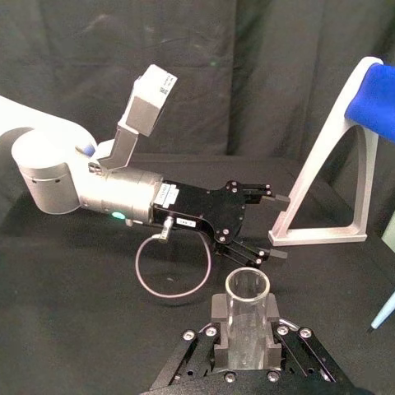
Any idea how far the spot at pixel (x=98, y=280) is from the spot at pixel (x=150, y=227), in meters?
~0.126m
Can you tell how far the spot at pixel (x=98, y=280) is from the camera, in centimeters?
~41.0cm
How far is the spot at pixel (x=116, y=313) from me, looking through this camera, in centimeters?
~36.8cm
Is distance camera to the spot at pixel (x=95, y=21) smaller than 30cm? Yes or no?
No
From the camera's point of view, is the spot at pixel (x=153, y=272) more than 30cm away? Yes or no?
Yes
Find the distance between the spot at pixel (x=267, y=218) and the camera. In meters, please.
~0.558m
